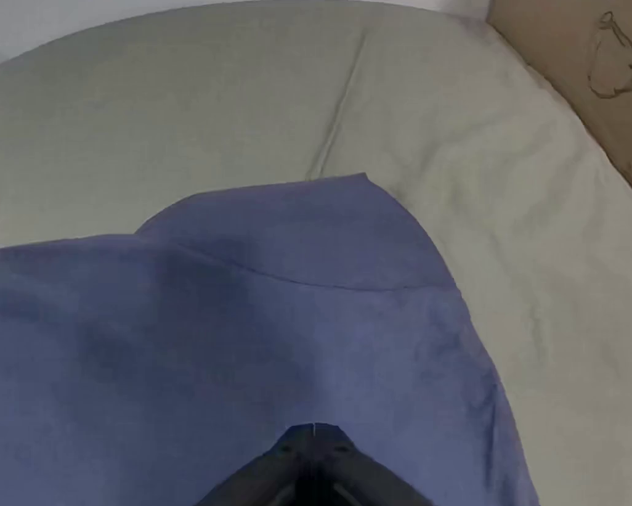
(1) Need depth of the point at (163, 132) from the camera. Measure in centimeters. Number only.
Solution: 31.0
(2) Assess if the point at (436, 169) is at a larger distance from the camera than the point at (352, 418).
Solution: Yes
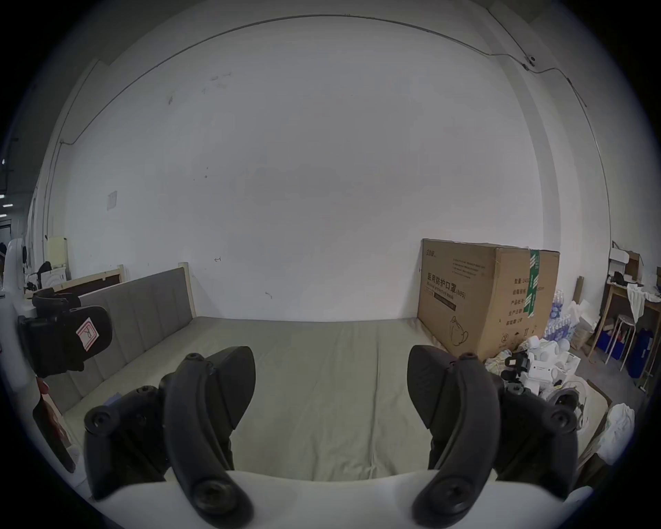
(3) Need depth of the point at (219, 267) from the camera. Measure in centimeters. Number only.
Solution: 110.8
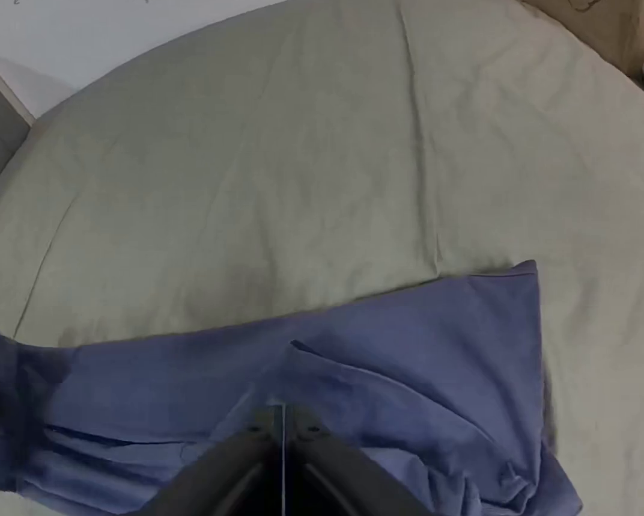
(4) Need depth of the point at (190, 415) from the camera. Measure in centimeters. Number only.
Solution: 20.6
